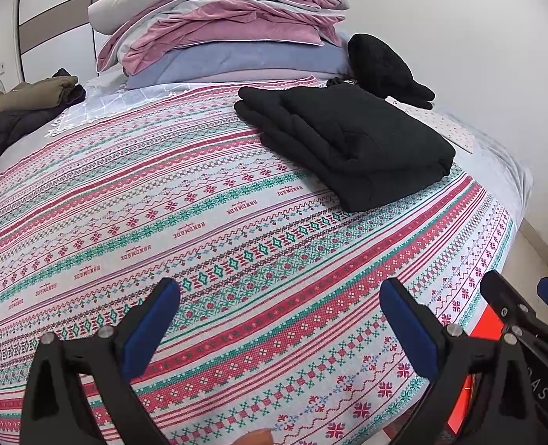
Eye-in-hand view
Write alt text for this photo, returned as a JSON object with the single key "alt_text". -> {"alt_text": "A two-fingered gripper with blue pads over a bed with a red, green and white patterned cover, with a folded black garment on it and bedding piled at the back."}
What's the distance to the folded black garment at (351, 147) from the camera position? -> 273 mm.
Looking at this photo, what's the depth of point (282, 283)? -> 212 mm.
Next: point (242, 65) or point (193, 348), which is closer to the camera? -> Point (193, 348).
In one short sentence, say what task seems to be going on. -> A gripper seems to be being used to fold or tidy clothes on a bed.
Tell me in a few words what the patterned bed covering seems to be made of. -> Woven or printed fabric
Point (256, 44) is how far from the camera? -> 560 mm.
